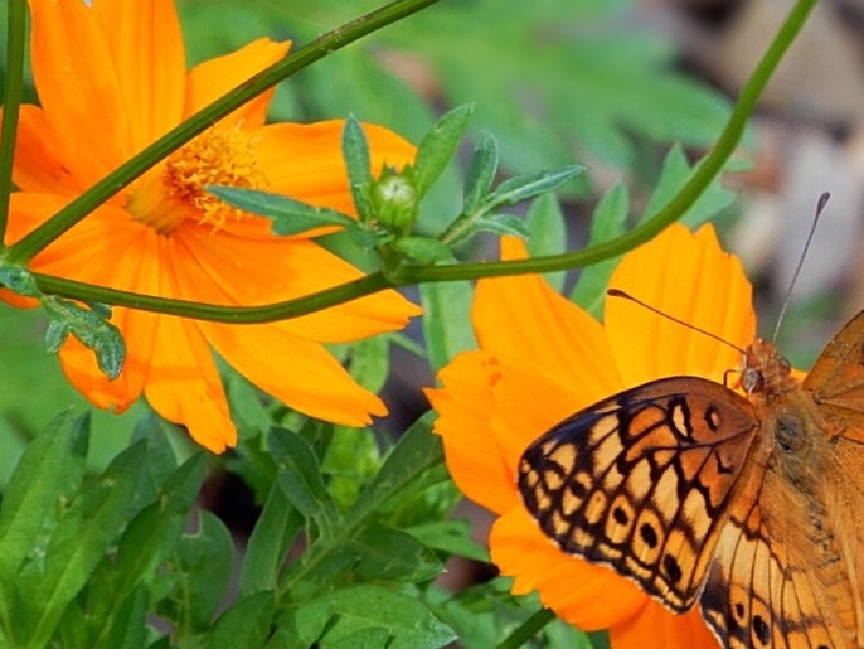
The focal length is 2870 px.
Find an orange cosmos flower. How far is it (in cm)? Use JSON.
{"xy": [171, 207], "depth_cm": 26.4}
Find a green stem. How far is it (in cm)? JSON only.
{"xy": [527, 266], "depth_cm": 21.7}
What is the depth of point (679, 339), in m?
0.277
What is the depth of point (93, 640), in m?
0.259
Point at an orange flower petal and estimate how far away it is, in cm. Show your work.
Pixel: (287, 281)
Opposite edges: (181, 247), (408, 320)
Span in pixels = √((408 - 181)² + (320 - 247)²) = 238 px
Physical span ≈ 2.2 cm
Depth = focal length × physical span / span in pixels = 2870 × 2.2 / 238 = 26.5 cm
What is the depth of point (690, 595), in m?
0.253
